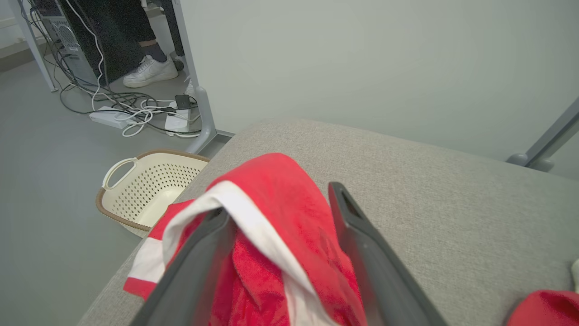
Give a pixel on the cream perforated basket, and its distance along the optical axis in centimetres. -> x=149, y=189, 64.1 centimeters
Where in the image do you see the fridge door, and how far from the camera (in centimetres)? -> I don't see the fridge door anywhere in the frame.
